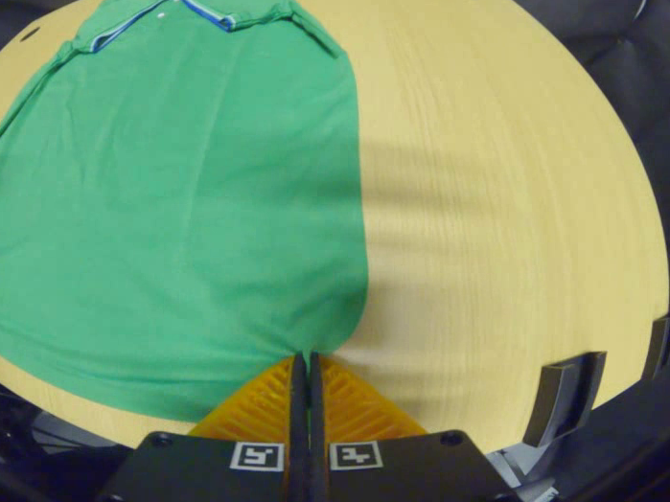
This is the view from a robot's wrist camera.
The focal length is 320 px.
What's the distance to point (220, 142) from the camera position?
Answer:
17.0cm
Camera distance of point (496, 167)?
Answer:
18.7cm
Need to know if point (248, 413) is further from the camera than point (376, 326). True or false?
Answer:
false
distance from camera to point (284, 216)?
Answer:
16.3cm
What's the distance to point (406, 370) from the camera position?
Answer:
15.1cm
